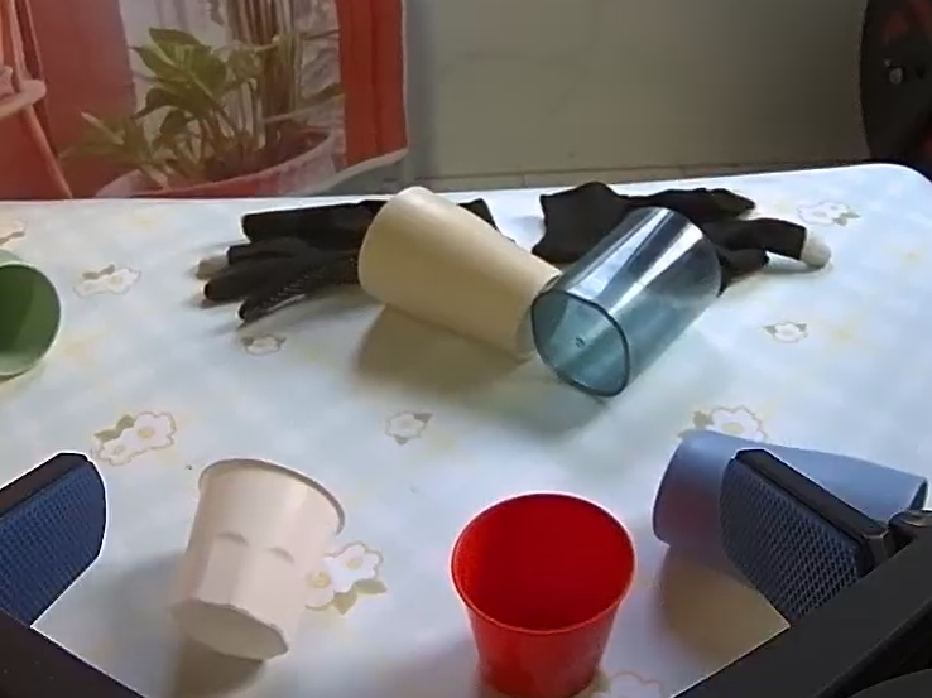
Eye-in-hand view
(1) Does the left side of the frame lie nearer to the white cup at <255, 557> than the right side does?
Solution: yes
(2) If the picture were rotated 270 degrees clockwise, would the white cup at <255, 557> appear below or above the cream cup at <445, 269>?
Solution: below
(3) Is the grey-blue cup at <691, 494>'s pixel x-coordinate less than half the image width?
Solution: no
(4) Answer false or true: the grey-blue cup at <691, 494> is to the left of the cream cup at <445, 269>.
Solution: false
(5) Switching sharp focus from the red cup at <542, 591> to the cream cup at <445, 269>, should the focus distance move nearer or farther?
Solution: farther
